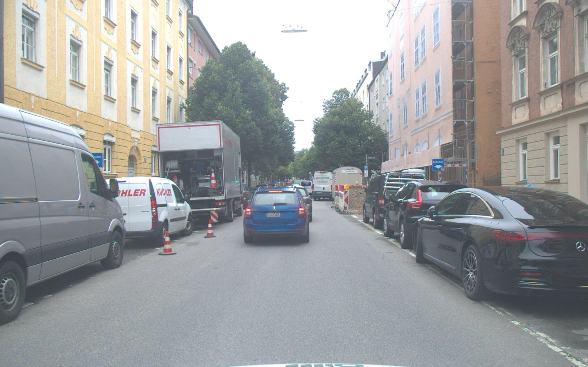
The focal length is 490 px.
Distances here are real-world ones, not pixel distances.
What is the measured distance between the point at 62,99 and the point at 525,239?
64.1 ft

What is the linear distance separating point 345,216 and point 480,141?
28.0ft

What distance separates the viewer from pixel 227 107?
3612 centimetres

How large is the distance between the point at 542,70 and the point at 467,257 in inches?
588

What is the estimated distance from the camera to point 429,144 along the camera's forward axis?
3123 cm

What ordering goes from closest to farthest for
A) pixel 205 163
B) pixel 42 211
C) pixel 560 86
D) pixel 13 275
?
pixel 13 275 < pixel 42 211 < pixel 560 86 < pixel 205 163

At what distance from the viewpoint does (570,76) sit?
1716 cm

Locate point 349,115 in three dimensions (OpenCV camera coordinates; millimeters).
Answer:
(5630, -6820, 54661)

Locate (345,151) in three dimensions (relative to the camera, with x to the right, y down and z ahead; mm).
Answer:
(4899, -2907, 51443)

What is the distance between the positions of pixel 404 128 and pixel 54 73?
26355mm

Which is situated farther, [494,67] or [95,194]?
[494,67]

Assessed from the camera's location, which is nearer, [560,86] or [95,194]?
[95,194]

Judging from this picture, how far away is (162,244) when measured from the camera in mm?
12899

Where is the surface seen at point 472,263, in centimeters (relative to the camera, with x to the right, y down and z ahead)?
(246, 112, 699)

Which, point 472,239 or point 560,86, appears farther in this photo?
point 560,86

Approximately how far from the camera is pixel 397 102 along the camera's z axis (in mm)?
41385

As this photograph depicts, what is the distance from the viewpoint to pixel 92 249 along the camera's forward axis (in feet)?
26.7

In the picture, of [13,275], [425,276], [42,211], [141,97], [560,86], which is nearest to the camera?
[13,275]

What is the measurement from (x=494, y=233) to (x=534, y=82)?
16.0 metres

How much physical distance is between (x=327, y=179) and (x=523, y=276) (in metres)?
40.6

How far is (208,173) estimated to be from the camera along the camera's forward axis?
69.9 feet

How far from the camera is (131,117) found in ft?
93.9

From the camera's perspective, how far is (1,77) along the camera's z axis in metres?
16.3
